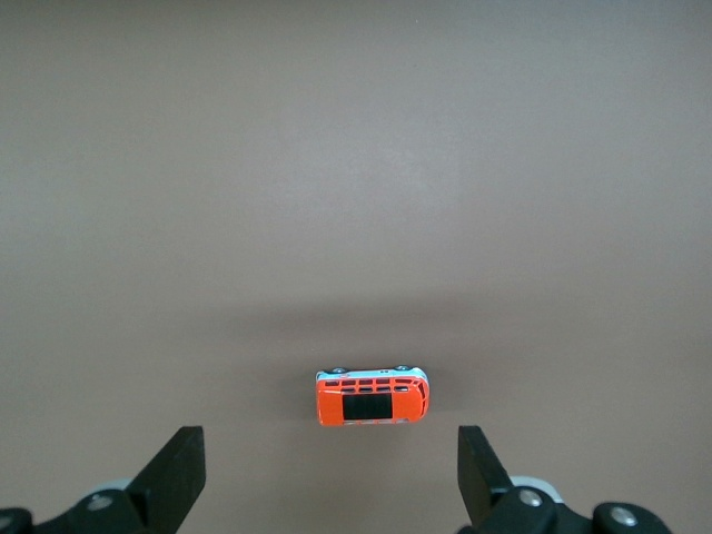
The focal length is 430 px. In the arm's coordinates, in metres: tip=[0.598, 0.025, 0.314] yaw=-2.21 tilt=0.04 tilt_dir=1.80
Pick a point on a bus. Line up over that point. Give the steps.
Bus: pixel (373, 398)
Spot straight below the gripper: (358, 293)
Gap right in the image ≈ 0.015 m
Gap up in the image ≈ -0.099 m
Image right, in the arm's axes = (cos(yaw), sin(yaw)) = (cos(-2.21), sin(-2.21)) = (-0.597, -0.803)
Image up, in the arm's axes = (-sin(yaw), cos(yaw)) = (0.803, -0.597)
Move = gap right · image right + gap up · image up = 0.015 · (-0.597, -0.803) + (-0.099) · (0.803, -0.597) = (-0.088, 0.047) m
Target = tip + move = (0.598, 0.025) + (-0.088, 0.047) = (0.510, 0.072) m
Length of the move = √((-0.088)² + 0.047²) = 0.100 m
Lined up before moving (within 0.02 m)? 0.100 ≥ 0.02, so no
